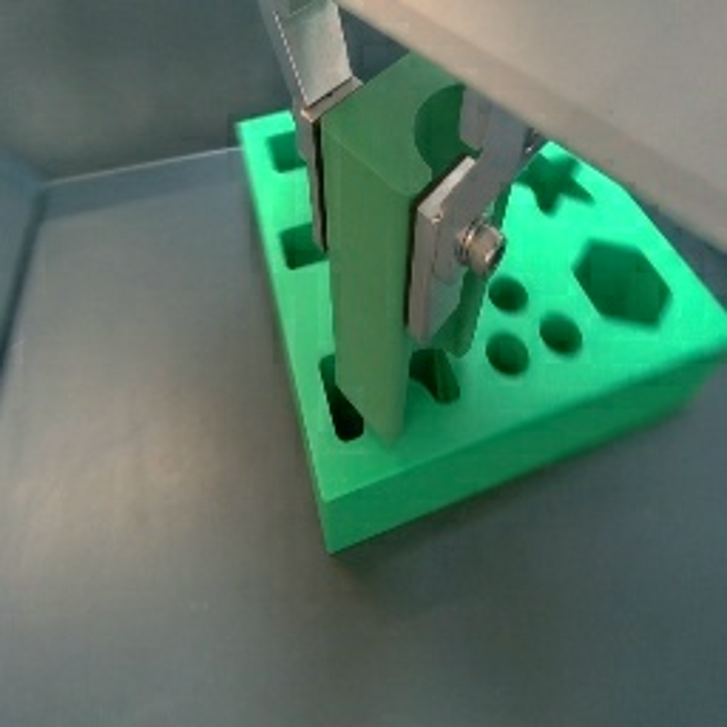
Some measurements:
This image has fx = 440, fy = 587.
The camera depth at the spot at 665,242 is 26 cm.
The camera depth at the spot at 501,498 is 24 cm.
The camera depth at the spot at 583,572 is 22 cm.
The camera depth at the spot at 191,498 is 24 cm.
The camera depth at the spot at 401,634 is 21 cm.
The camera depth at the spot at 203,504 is 24 cm.
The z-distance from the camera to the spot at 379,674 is 20 cm.
